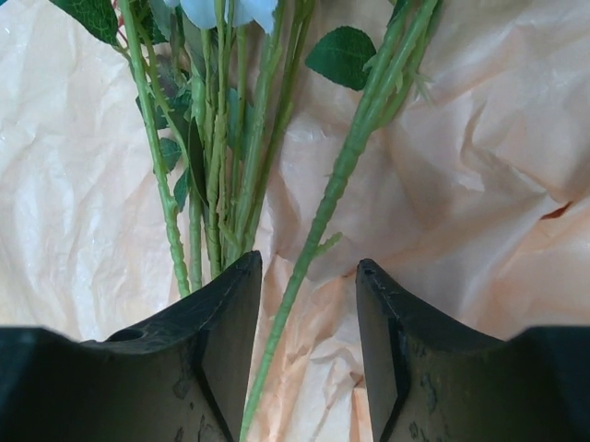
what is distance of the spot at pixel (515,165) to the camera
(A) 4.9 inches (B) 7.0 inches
A

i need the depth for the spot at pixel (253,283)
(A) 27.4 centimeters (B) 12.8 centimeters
B

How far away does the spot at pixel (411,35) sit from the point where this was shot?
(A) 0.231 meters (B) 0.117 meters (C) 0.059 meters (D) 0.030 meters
B

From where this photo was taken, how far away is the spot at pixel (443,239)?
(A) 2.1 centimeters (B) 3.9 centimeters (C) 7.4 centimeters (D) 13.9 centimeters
D

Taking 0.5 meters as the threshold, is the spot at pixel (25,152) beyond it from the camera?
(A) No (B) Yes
A

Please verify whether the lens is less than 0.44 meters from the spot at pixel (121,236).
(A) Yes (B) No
A

